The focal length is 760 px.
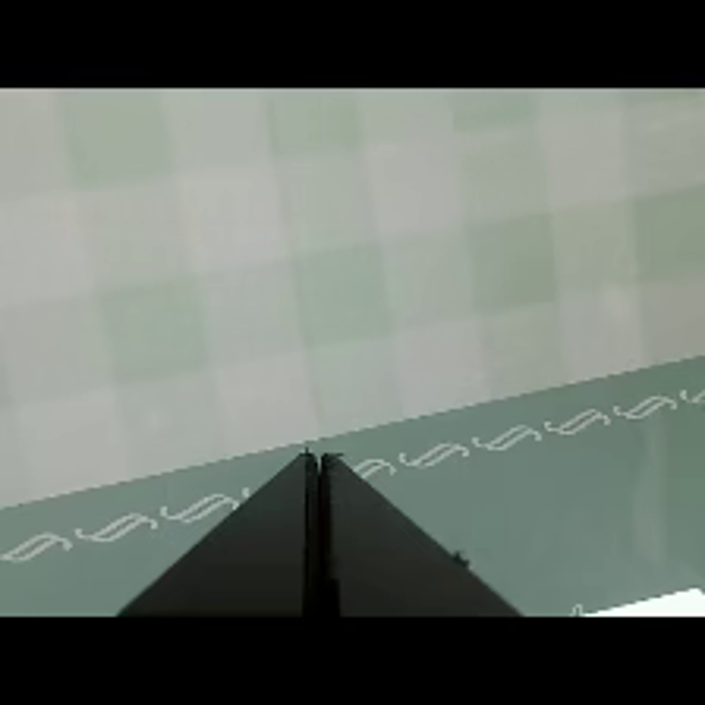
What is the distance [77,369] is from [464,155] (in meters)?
0.185

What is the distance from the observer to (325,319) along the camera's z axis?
32.0 cm

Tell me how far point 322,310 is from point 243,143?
7.5 centimetres

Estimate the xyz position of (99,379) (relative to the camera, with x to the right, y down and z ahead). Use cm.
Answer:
(-9.2, 0.6, 30.4)

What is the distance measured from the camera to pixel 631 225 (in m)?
0.343

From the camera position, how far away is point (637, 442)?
356 millimetres

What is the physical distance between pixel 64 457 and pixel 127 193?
10.9cm

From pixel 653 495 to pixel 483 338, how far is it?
11.7 centimetres

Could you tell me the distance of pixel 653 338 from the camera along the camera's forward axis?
13.85 inches

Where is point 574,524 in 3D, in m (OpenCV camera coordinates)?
(0.115, 0.075, 0.354)

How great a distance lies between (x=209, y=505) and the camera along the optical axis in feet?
1.041

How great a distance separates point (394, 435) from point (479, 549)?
0.224 feet

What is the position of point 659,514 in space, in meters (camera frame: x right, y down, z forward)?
(0.159, 0.072, 0.363)

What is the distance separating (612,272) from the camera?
344mm

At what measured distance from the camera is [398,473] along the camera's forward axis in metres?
0.333

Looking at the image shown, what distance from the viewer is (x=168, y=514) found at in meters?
0.314

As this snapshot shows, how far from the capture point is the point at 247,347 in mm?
315

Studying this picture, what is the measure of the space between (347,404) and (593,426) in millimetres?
118
